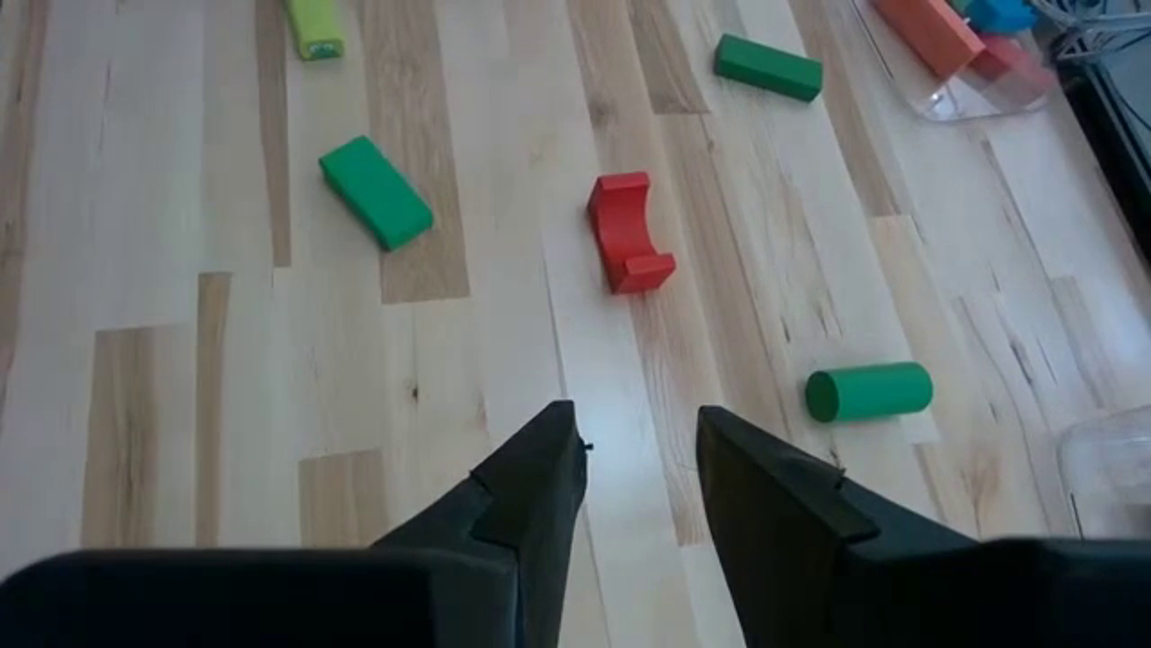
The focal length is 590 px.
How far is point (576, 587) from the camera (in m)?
0.279
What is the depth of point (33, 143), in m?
0.294
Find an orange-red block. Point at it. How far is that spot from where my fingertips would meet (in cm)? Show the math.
Where the fingertips would meet: pixel (641, 426), depth: about 10.9 cm
Orange-red block: pixel (637, 269), depth: about 30.7 cm
Ahead = object depth - fingertip depth = 30.7 - 10.9 = 19.8 cm
Right of the fingertips: about 1.7 cm
Down from the fingertips: about -4.9 cm
Straight-line distance = sqrt(ahead^2 + right^2 + down^2) = sqrt(19.8^2 + 1.7^2 + (-4.9)^2) = 20.5 cm
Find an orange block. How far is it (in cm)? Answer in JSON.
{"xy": [928, 27], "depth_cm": 42.7}
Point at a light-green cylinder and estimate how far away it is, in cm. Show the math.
Location: (882, 389)
Edge pixels: (806, 398), (933, 386)
Size in pixels = sqrt((933 - 806)^2 + (398 - 386)^2) = 128 px
Actual size: about 6.9 cm
Depth = focal length * actual size / size in pixels = 590 * 6.9 / 128 = 31.8 cm
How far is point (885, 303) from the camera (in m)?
0.367
